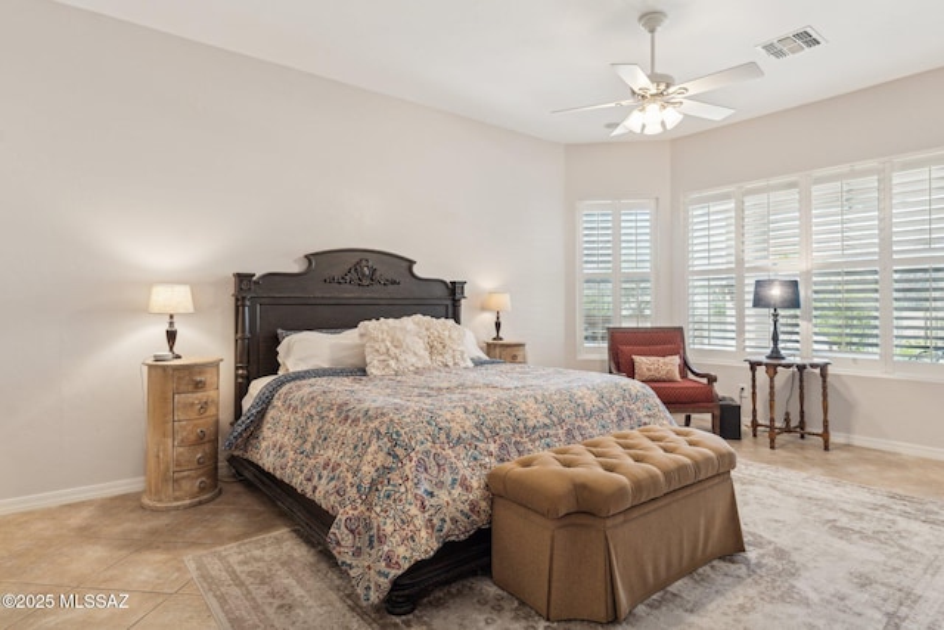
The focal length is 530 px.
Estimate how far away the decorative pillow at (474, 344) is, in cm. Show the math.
Edges: (462, 325), (481, 359)
Real size ~ 32.3 cm
Size in the image = sqrt((481 - 462)**2 + (359 - 325)**2) = 39 px
Depth = focal length * real size / size in the image = 530 * 32.3 / 39 = 438.9 cm
